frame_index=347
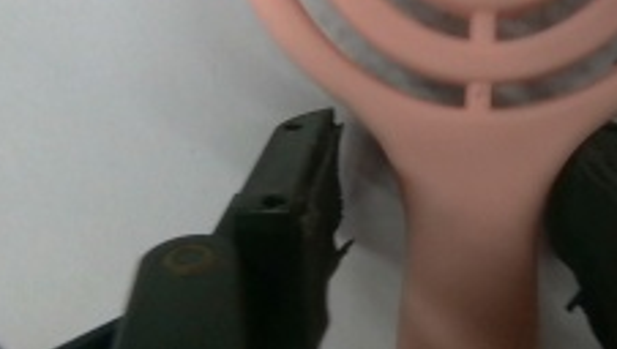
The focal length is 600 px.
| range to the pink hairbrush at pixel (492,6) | 0.070 metres |
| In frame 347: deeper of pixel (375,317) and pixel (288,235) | Pixel (375,317) |
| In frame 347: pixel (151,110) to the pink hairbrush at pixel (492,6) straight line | 0.072 metres |
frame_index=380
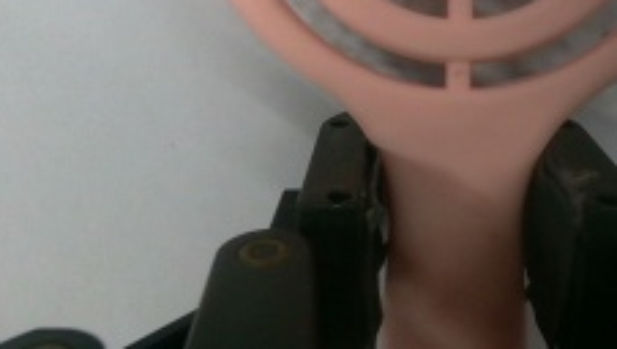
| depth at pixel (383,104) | 0.070 metres |
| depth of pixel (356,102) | 0.072 metres |
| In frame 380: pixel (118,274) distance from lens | 0.118 metres |
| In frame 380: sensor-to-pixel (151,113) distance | 0.112 metres |
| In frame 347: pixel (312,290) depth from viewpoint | 0.075 metres |
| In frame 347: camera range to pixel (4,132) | 0.125 metres |
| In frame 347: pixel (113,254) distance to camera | 0.124 metres |
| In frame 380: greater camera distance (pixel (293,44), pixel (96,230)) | Pixel (96,230) |
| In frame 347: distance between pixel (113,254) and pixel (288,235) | 0.065 metres |
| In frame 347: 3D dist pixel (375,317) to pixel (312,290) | 0.045 metres |
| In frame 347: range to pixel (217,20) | 0.113 metres |
